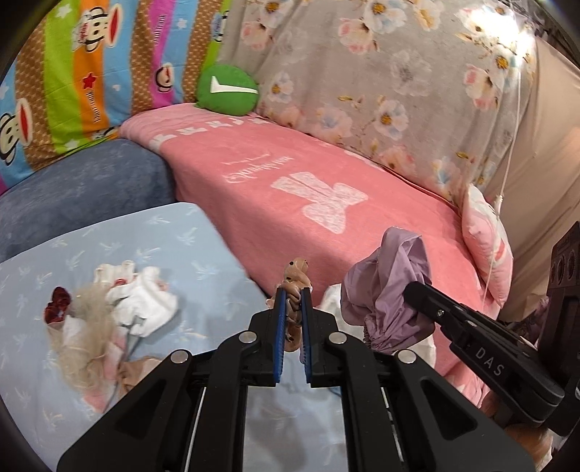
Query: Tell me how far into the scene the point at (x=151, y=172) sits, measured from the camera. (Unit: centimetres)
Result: 61.5 centimetres
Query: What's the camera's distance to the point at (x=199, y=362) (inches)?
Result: 2.7 inches
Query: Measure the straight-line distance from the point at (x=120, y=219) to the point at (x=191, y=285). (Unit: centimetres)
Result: 24.8 centimetres
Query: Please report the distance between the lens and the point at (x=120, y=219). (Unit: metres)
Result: 0.389 metres
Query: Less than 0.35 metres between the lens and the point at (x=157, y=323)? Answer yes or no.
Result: yes
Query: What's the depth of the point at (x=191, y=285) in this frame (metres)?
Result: 0.337 metres
